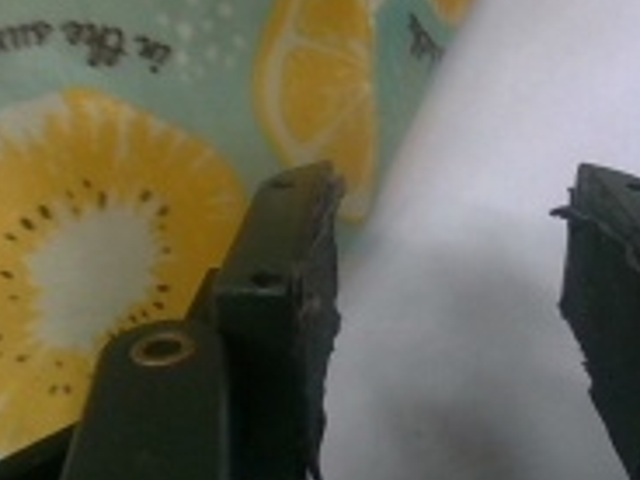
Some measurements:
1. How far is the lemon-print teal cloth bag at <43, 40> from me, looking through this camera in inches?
3.8 in
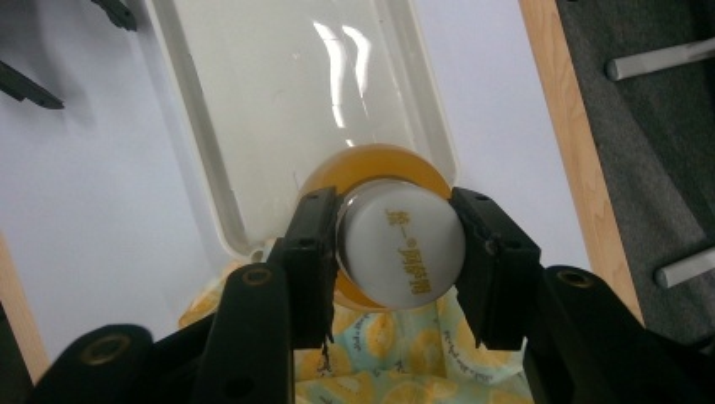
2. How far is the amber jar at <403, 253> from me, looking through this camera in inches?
3.5 in
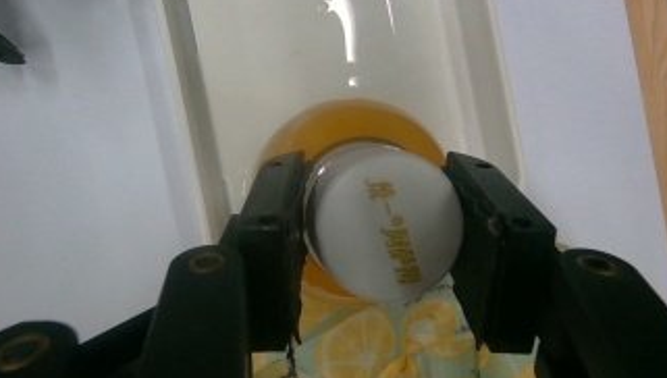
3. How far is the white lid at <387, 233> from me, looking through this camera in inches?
3.5 in
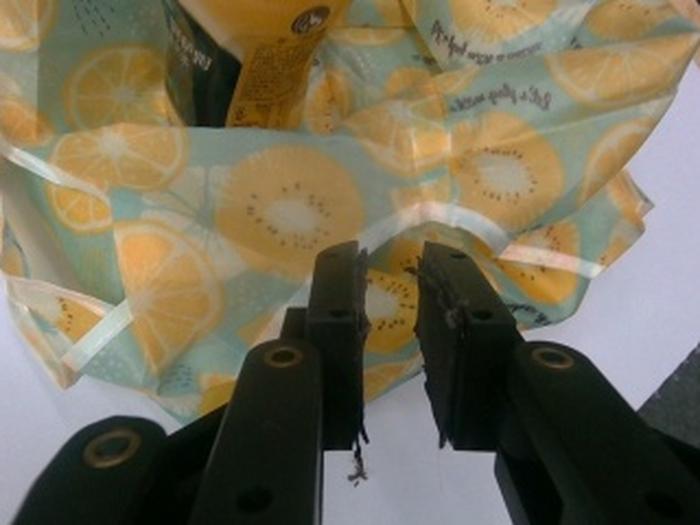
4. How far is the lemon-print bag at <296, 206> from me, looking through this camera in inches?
6.2 in
